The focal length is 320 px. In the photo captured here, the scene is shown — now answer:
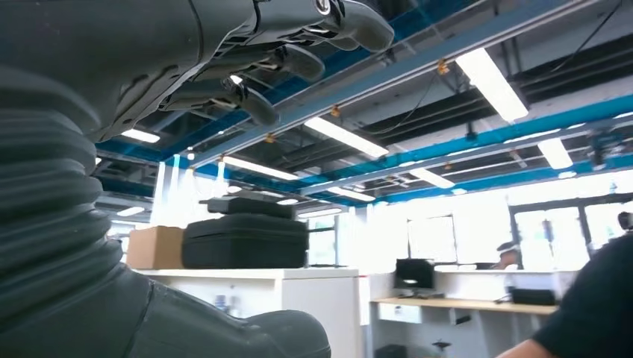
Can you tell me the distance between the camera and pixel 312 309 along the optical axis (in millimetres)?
569
